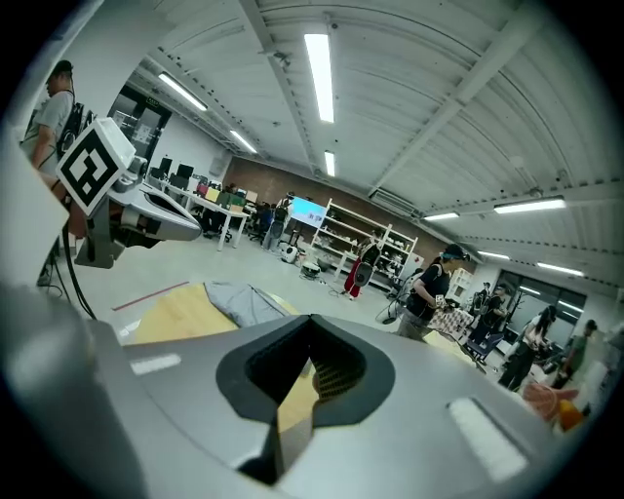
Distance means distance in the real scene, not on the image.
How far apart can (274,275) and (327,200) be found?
119.47 inches

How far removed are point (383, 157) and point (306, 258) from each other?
3146 millimetres

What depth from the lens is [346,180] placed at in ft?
14.449

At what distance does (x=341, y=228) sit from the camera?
4.531m

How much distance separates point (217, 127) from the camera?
310.3 centimetres

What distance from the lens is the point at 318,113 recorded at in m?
2.018

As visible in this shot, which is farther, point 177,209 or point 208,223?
point 208,223

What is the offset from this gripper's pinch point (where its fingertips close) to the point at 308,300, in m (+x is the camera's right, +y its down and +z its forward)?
(-0.045, 0.836, 2.079)

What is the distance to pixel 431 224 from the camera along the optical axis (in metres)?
4.106

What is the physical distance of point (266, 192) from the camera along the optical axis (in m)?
4.756

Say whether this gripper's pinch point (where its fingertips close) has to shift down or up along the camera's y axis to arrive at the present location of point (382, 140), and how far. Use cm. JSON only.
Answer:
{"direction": "up", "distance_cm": 179.5}

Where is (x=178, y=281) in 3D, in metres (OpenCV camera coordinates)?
(-1.498, 0.430, 1.299)

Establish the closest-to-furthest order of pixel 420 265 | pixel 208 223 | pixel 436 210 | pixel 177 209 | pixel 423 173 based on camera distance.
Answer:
pixel 177 209, pixel 423 173, pixel 208 223, pixel 436 210, pixel 420 265

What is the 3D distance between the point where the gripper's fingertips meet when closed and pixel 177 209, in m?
0.226

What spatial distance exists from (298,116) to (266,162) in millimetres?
2864

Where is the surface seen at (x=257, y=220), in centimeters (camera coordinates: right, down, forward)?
(-153.5, -63.5, 402.4)

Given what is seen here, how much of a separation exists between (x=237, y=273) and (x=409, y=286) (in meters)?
2.281

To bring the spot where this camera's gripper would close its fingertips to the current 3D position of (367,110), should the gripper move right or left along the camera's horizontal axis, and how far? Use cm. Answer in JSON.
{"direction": "right", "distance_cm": 78.0}

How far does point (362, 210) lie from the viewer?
4.470 m

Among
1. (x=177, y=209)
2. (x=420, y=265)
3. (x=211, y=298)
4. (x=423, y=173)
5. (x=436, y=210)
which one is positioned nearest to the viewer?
(x=177, y=209)

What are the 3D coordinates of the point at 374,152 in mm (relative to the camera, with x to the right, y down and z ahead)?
(1235, -1780, 2504)

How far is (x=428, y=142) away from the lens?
1.556 meters

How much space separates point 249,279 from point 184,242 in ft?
4.697

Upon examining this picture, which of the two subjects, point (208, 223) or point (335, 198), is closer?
point (208, 223)

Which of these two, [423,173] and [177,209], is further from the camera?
[423,173]

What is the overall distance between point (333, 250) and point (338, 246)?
0.267 meters

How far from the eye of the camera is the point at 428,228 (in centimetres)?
412.9
